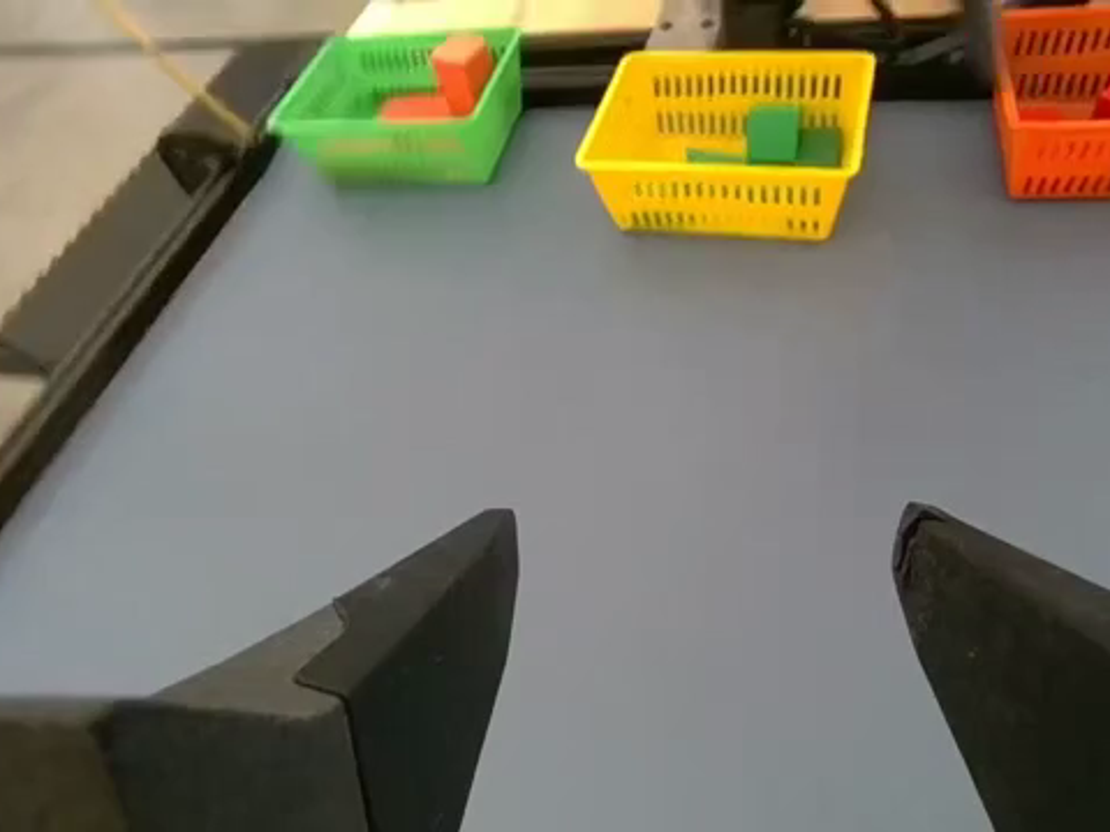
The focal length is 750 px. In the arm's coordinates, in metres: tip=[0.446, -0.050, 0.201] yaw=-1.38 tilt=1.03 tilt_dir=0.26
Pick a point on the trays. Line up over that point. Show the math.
Trays: pixel (736, 197)
Spot straight below the gripper: (736, 830)
Gap right in the picture ≈ 0.025 m
Gap up in the picture ≈ 0.297 m
Picture right, in the arm's axes = (cos(yaw), sin(yaw)) = (cos(-1.38), sin(-1.38)) = (0.190, -0.982)
Picture up, in the arm's axes = (-sin(yaw), cos(yaw)) = (0.982, 0.190)
Move = gap right · picture right + gap up · picture up = 0.025 · (0.190, -0.982) + 0.297 · (0.982, 0.190) = (0.296, 0.032) m
Target = tip + move = (0.446, -0.050) + (0.296, 0.032) = (0.742, -0.018) m
Length of the move = √(0.296² + 0.032²) = 0.298 m
Lined up to begin with (within 0.02 m)? 0.298 ≥ 0.02, so no
